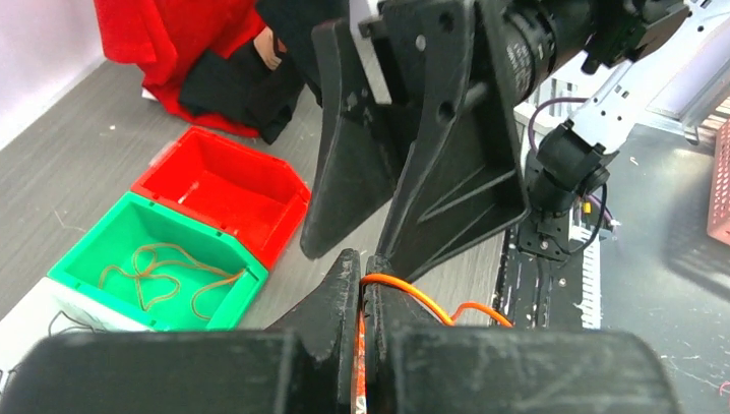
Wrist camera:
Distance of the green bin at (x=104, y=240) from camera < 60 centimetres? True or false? true
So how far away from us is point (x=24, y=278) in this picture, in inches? 20.1 inches
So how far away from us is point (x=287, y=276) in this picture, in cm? 54.9 centimetres
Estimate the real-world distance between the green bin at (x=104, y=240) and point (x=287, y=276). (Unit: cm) 20.8 centimetres
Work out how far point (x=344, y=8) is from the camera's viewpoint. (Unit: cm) 42.7 centimetres
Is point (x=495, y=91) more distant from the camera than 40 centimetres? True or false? false
